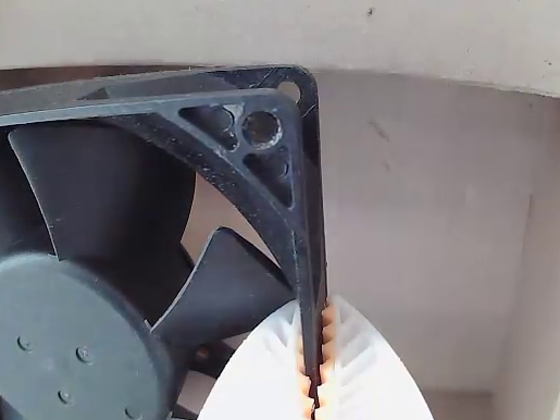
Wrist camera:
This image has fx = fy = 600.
### Which has more distance from the camera: the surface at x=424, y=105 or the surface at x=383, y=375?
surface at x=424, y=105

### Camera-to-surface at x=122, y=52 range (millimeters)?
133

### Kindly provide the distance between the surface at x=122, y=52 and the surface at x=424, y=105. Report lengths in millimeters.
114

### Compute the depth difference, the surface at x=439, y=160 minus the surface at x=157, y=45. Report lengths in millimeters.
78

### Work out how far the surface at x=473, y=238 is from the camera's viewpoint. Report lengths in millimeters.
211

